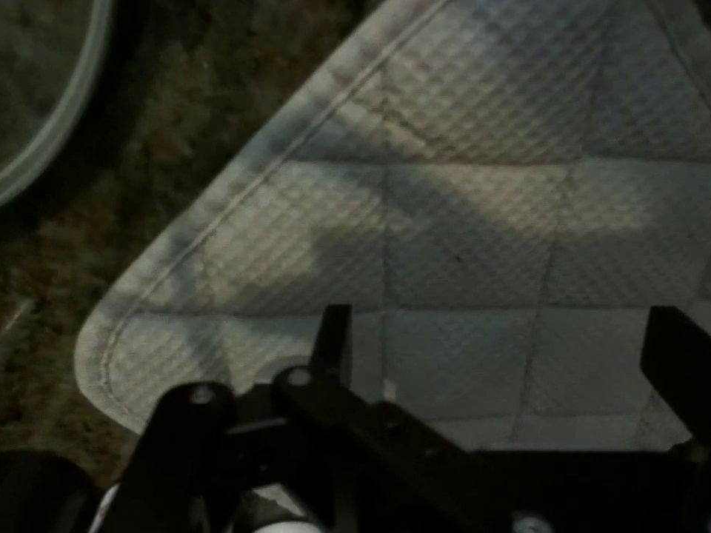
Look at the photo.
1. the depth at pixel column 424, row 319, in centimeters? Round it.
About 18 centimeters from the camera.
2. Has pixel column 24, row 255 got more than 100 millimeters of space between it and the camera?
yes
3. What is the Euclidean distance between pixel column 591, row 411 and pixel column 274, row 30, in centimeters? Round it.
Straight line: 17 centimeters.
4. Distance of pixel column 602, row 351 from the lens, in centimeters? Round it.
Roughly 19 centimeters from the viewpoint.
